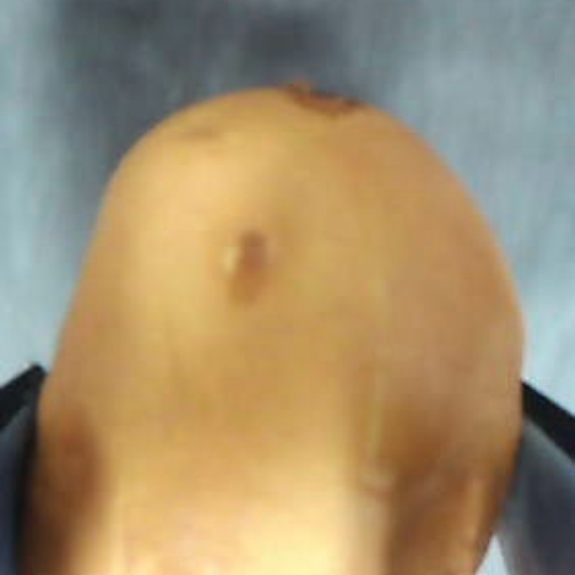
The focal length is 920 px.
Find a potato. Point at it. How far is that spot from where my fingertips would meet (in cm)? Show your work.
Where the fingertips would meet: pixel (276, 388), depth ≈ 13.4 cm
Potato: pixel (282, 396), depth ≈ 8.8 cm
Ahead = object depth - fingertip depth = 8.8 - 13.4 = -4.6 cm
Right of the fingertips ≈ 0.1 cm
Down from the fingertips ≈ -0.8 cm
Total distance = √(ahead² + right² + down²) = √((-4.6)² + 0.1² + (-0.8)²) = 4.7 cm
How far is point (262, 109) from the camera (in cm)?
10.4
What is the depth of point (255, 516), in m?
0.087
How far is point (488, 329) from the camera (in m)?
0.101
